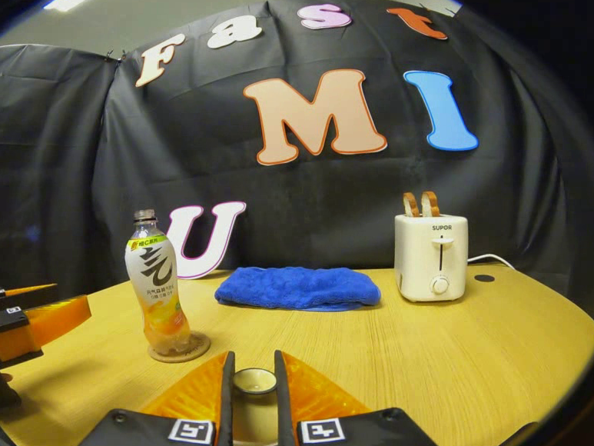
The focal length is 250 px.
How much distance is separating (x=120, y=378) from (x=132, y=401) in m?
0.057

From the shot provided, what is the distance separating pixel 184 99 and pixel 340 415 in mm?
1062

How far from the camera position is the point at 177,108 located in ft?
2.606

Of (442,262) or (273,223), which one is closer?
(442,262)

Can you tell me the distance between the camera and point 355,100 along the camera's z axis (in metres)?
0.648

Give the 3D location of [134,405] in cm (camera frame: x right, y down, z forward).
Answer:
(-15.6, 20.8, 14.0)

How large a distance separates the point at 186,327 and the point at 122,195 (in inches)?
35.88

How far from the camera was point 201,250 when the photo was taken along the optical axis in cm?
80.2

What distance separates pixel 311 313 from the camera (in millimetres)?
418

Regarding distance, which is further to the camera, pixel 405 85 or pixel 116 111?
pixel 116 111

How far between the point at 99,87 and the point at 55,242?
983 millimetres

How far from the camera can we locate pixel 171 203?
0.817 meters

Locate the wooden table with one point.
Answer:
(455, 357)

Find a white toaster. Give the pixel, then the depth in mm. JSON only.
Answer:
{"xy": [430, 256], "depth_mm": 387}

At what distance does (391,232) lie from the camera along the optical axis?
0.673 meters

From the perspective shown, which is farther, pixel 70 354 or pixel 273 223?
pixel 273 223

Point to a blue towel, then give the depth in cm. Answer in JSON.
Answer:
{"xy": [297, 287], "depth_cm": 49.0}

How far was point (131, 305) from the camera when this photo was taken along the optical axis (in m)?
0.458

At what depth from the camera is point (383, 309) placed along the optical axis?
1.325 feet

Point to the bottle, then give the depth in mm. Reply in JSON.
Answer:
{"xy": [159, 292], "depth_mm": 235}

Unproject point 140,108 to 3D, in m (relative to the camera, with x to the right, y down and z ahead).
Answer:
(-0.667, -0.619, 0.839)
